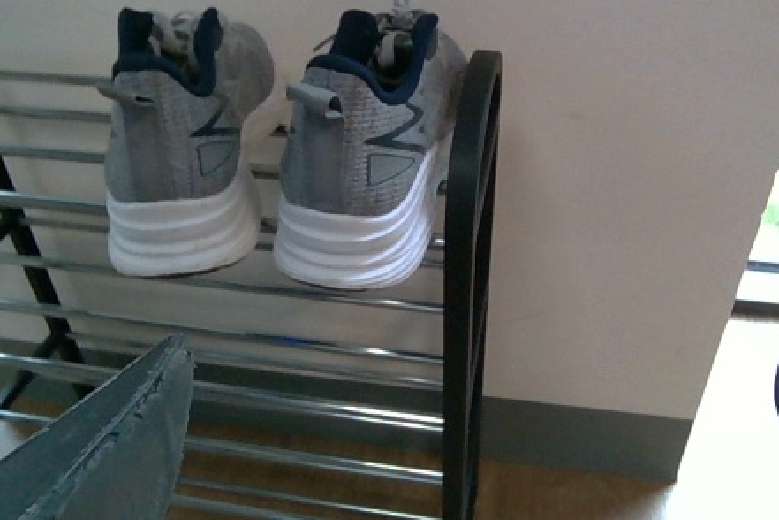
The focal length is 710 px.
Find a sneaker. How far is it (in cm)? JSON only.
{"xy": [366, 154], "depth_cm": 34.7}
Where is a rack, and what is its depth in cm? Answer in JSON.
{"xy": [331, 473], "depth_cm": 82.4}
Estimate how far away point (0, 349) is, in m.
0.834
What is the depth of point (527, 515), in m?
0.797
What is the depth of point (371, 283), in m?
0.377
